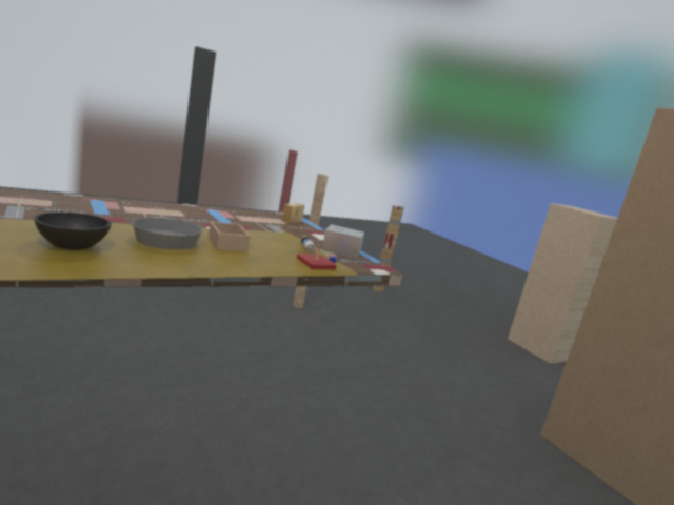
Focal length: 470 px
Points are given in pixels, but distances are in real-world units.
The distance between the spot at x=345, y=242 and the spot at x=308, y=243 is 9.0 cm.
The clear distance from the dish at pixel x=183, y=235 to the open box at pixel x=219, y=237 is 2.7 cm.
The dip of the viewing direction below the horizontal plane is 14 degrees.
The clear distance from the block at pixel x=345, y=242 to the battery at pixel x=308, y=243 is 2.5 cm.
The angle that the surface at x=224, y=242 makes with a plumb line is 0 degrees.
